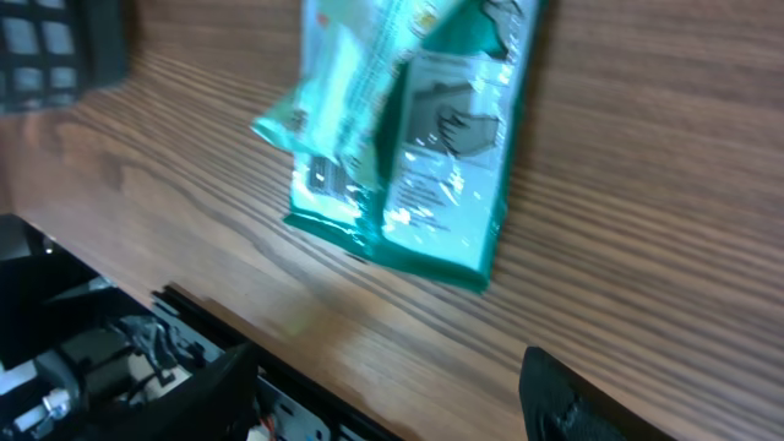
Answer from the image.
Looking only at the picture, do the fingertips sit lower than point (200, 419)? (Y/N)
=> N.
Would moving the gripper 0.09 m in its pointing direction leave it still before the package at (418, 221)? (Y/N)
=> Y.
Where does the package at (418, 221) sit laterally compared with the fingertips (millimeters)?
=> 16 right
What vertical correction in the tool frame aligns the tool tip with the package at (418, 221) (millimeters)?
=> 22 down
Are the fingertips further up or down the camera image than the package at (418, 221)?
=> Down.
